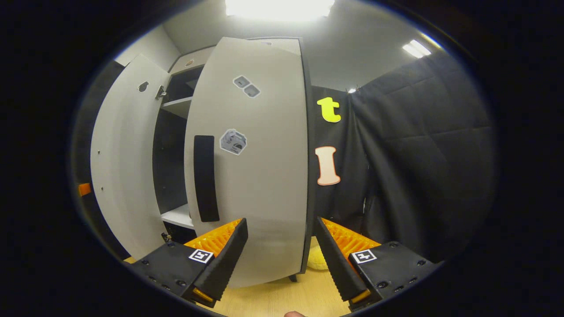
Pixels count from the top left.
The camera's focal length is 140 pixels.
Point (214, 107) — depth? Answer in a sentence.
In this image, the depth of point (214, 107) is roughly 30.3 cm.

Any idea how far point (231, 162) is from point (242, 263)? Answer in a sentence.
From point (231, 162) to point (242, 263) it is 34.4 cm.

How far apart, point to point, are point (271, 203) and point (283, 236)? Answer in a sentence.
The distance separating point (271, 203) and point (283, 236) is roughly 11.5 cm.

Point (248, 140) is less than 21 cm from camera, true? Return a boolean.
False

